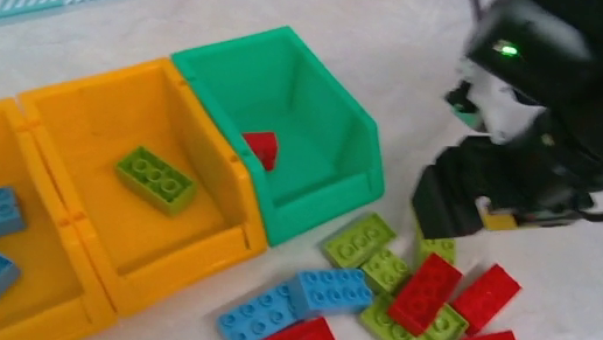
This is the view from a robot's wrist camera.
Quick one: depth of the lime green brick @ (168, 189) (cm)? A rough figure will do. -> It's roughly 39 centimetres from the lens.
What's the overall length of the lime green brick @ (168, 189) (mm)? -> Estimated 68 millimetres.
